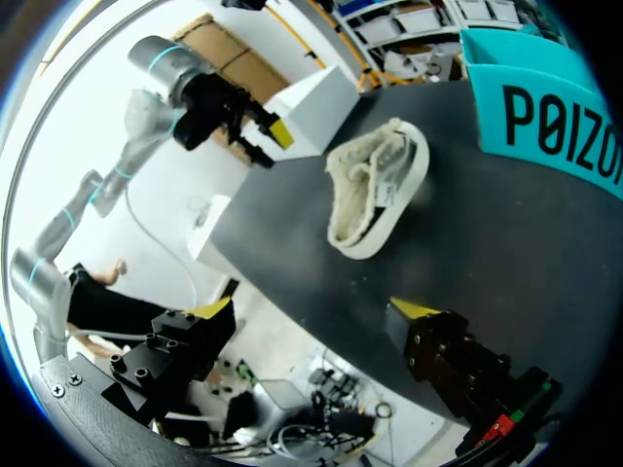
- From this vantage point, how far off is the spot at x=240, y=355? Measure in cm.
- Around 135.8 centimetres.
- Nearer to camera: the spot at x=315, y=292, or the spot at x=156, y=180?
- The spot at x=315, y=292.
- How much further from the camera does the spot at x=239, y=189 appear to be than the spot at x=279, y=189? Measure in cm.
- Around 20.6 centimetres.
